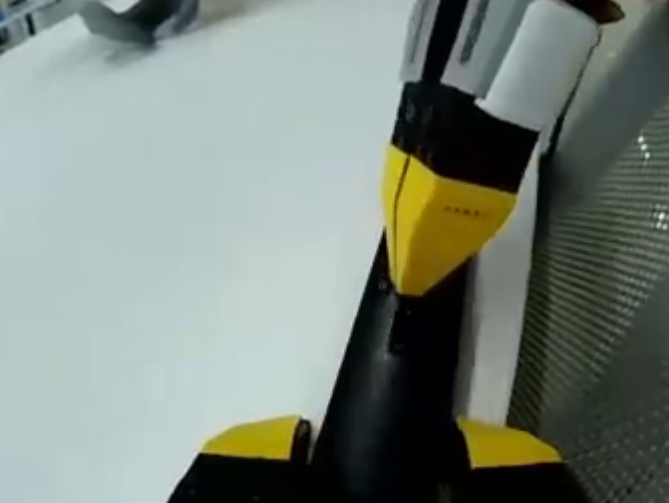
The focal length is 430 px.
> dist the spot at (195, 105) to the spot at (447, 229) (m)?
Approx. 0.272 m.
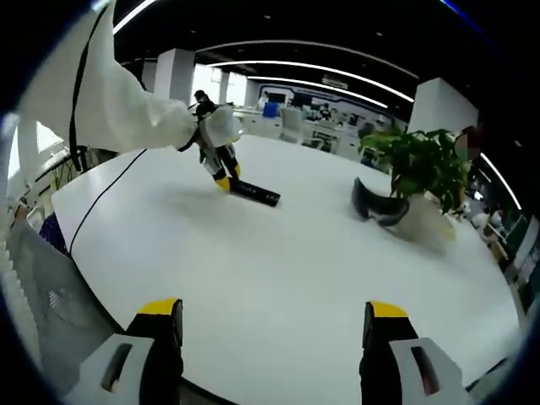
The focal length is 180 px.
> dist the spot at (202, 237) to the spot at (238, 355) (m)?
Approx. 0.204 m.
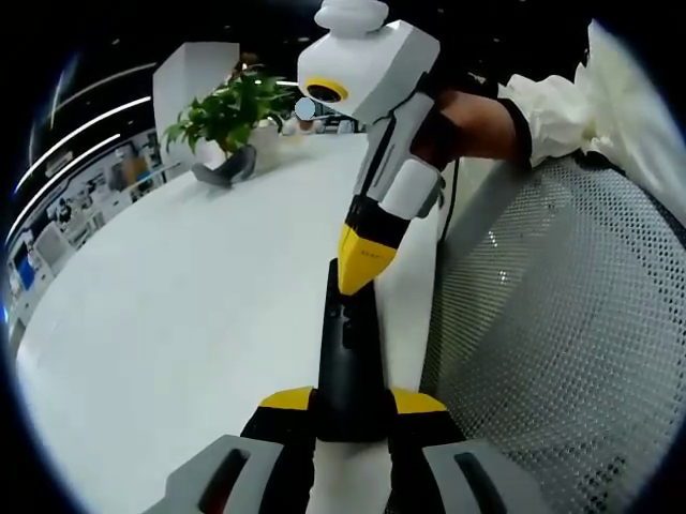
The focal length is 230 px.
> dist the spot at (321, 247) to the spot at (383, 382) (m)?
Approx. 0.160 m.
